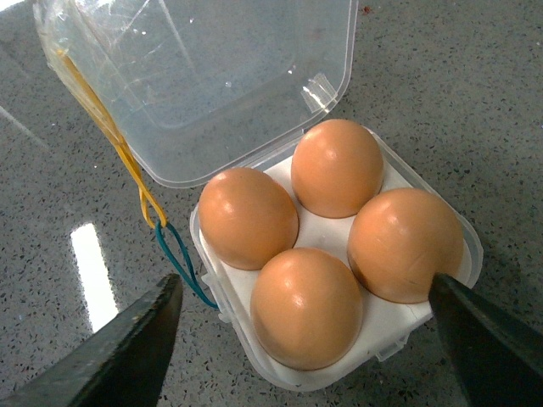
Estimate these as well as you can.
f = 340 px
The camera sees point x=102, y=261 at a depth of 20 cm.
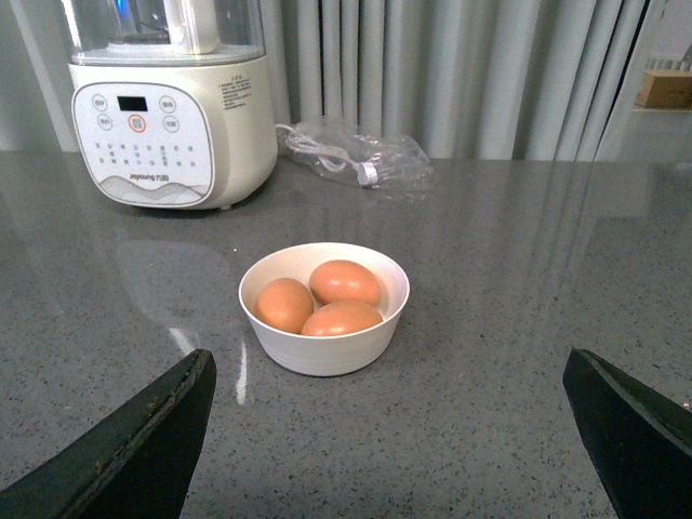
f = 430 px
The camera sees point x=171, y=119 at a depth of 43 cm.
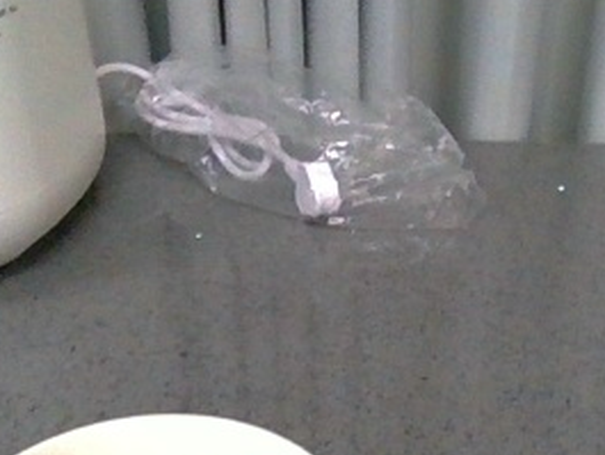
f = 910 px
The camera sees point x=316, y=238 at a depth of 52 cm.
